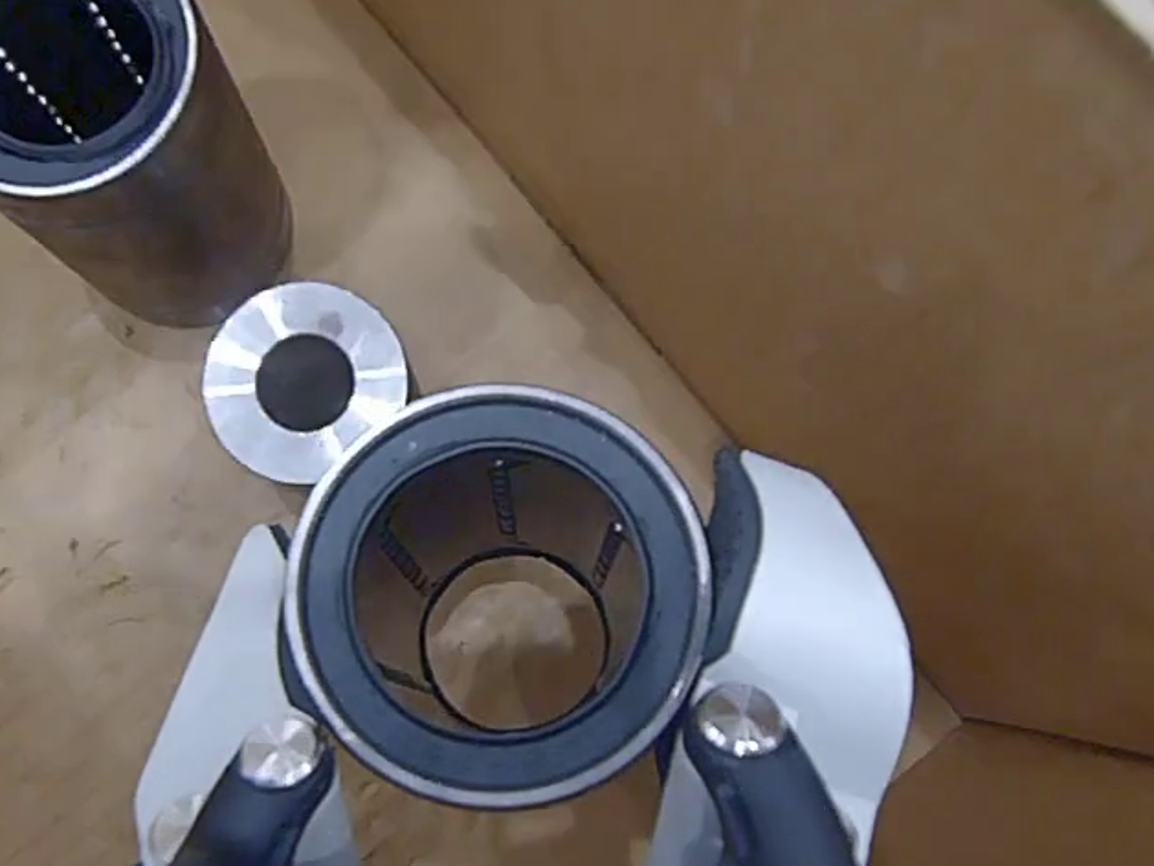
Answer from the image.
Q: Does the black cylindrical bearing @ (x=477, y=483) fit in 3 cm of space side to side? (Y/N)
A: N
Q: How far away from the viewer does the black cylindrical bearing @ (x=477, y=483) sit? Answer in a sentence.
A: The depth is 11.1 cm.
